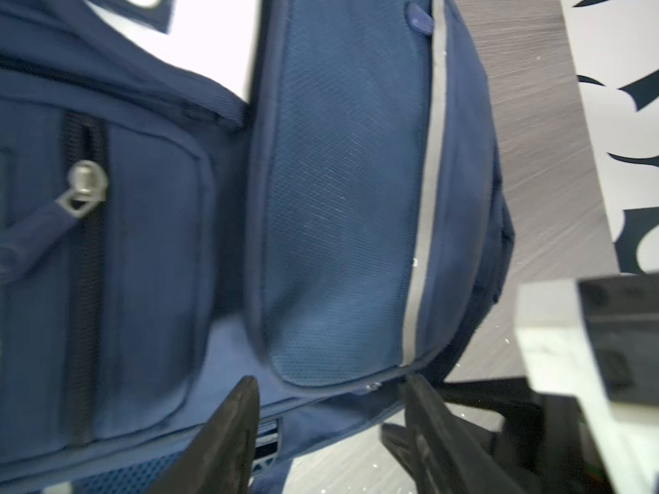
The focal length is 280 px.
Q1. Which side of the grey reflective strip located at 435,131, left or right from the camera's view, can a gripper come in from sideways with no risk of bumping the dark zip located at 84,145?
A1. Right

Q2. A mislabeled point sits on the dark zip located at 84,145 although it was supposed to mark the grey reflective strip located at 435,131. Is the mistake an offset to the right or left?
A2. Left

